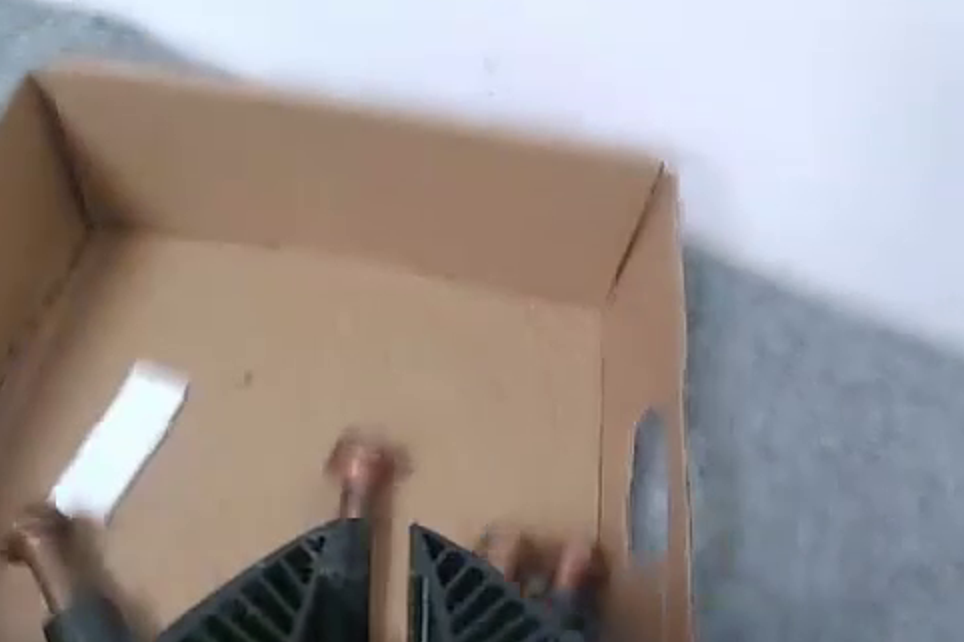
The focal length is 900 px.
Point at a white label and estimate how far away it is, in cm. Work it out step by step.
Pixel: (121, 441)
Opposite edges: (71, 515), (168, 373)
Size in the image = √((168 − 71)² + (515 − 373)²) = 172 px
True size ≈ 5.1 cm
Depth = focal length × true size / size in the image = 900 × 5.1 / 172 = 26.7 cm
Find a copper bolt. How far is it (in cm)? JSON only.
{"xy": [361, 461], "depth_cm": 25.6}
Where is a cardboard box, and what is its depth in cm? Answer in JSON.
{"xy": [345, 161], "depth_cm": 27.9}
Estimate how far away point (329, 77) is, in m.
0.355
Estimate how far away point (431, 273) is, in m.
0.316
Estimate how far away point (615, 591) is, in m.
0.242
